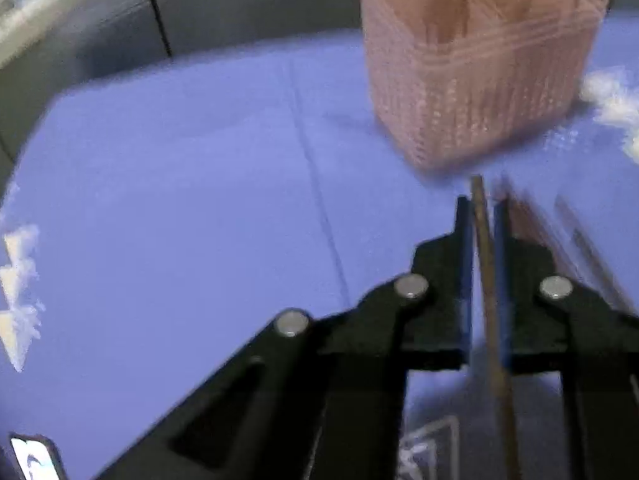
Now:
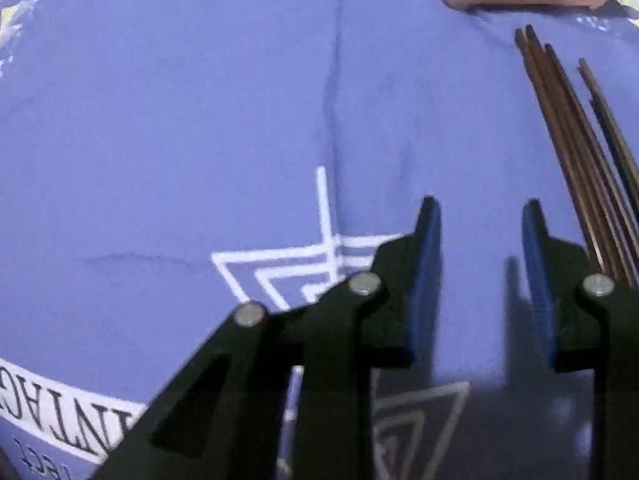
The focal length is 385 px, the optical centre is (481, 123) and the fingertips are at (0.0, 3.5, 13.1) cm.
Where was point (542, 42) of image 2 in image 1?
[519, 189]
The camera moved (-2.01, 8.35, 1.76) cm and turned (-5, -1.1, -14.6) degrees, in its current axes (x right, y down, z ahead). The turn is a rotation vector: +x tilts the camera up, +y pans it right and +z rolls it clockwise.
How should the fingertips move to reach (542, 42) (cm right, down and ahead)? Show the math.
Same point in image 1: (519, 189)
Lens distortion: small
Without the rotation = (519, 189) rotated by (5, 1.1, 14.6) degrees = (512, 164)
Shift in y = 164 - 42 = 122 px
Pixels from centre = 164 - 123 = 41 px
Depth = (focal length * move down - pixels from centre * move ahead) / shift = (385 * 8.35 - 41 * 1.76) / 122 = (3214.75 - 72.16) / 122 = 3142.59 / 122 = 25.8 cm
Right of the camera ~ 4.2 cm
Down from the camera ~ -5.6 cm
From the fingertips = (right, down, depth) - fingertips = (4.2, -5.6, 25.8) - (0.0, 3.5, 13.1) = (4.2, -9.1, 12.7) cm
Between the fingers? no
